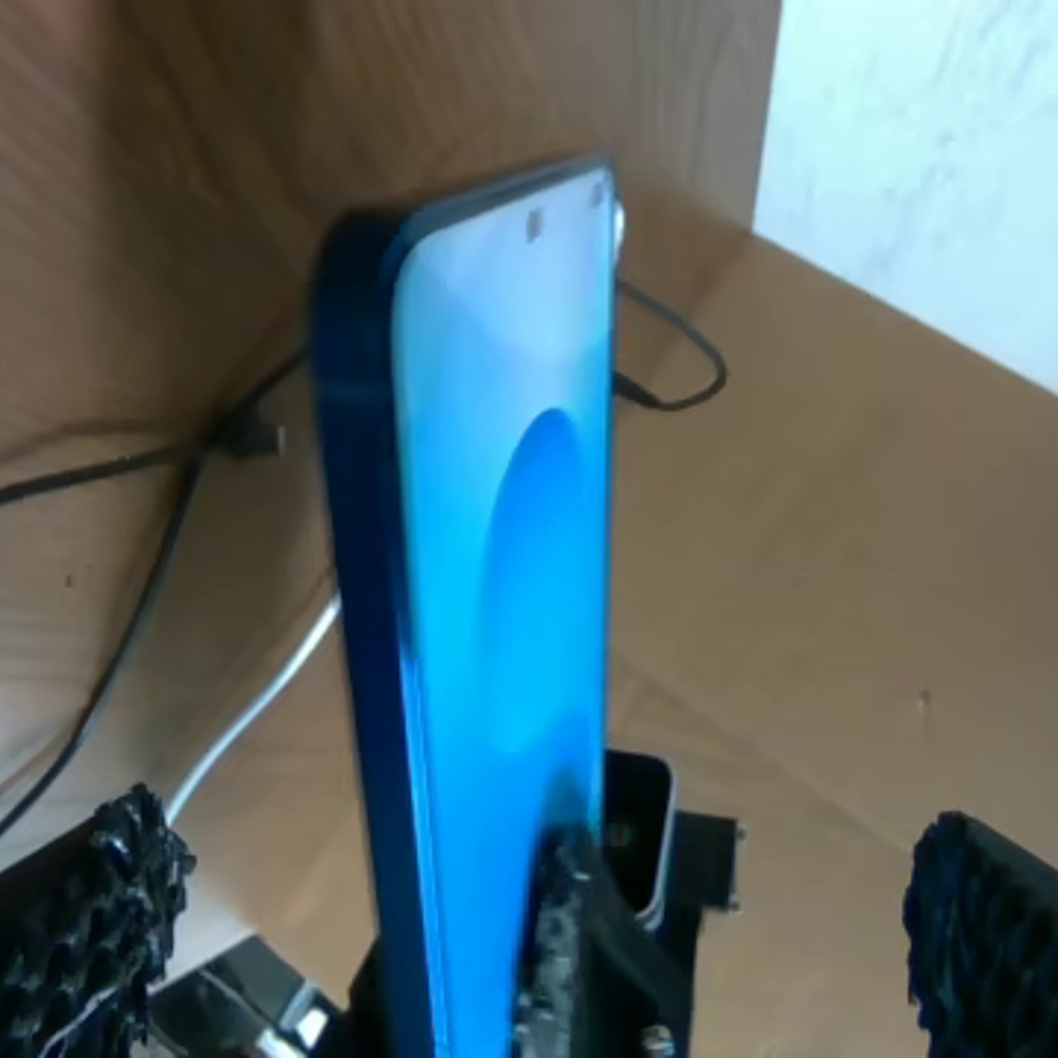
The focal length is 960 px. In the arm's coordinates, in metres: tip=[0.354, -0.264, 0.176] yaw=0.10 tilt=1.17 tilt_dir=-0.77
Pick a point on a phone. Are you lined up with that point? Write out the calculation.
Phone: pixel (465, 277)
Spot straight below the gripper: (427, 788)
Offset right in the image ≈ 0.040 m
Offset up in the image ≈ 0.025 m
Image right, in the arm's axes = (cos(yaw), sin(yaw)) = (cos(0.10), sin(0.10)) = (0.995, 0.100)
Image up, in the arm's axes = (-sin(yaw), cos(yaw)) = (-0.100, 0.995)
Move = offset right × image right + offset up × image up = 0.040 × (0.995, 0.100) + 0.025 × (-0.100, 0.995) = (0.037, 0.029) m
New position = tip + move = (0.354, -0.264) + (0.037, 0.029) = (0.391, -0.235) m
Length of the move = √(0.037² + 0.029²) = 0.047 m
Lined up (within 0.02 m)? 0.047 ≥ 0.02, so no
